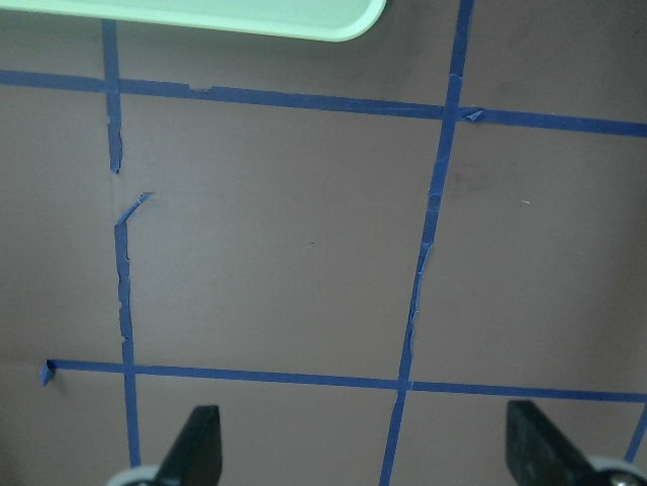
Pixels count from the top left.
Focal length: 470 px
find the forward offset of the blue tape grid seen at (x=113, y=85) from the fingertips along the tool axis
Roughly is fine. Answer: About 0.19 m, forward only.
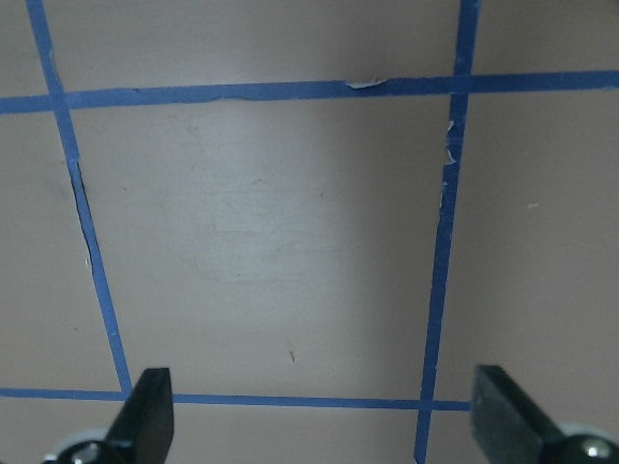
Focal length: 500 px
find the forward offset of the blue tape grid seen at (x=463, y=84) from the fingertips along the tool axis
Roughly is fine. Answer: About 0.15 m, forward only.
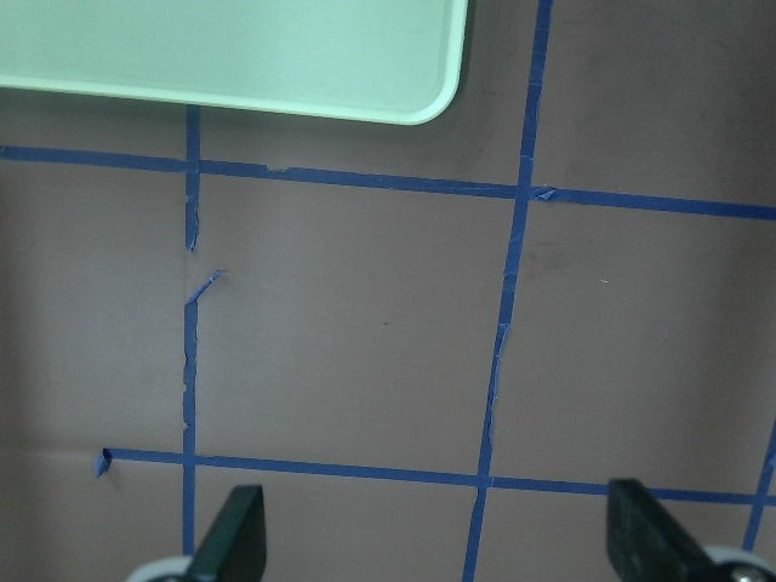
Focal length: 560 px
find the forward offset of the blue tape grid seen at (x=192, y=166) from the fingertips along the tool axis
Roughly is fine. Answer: About 0.26 m, forward only.
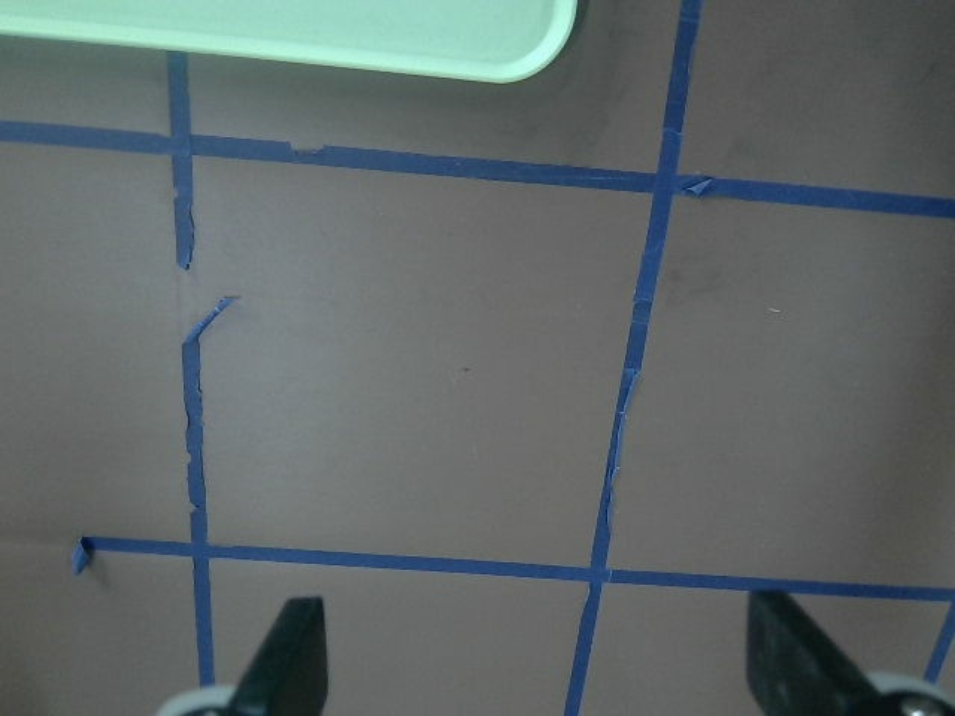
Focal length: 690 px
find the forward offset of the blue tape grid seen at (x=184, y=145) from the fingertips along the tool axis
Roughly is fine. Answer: About 0.20 m, forward only.
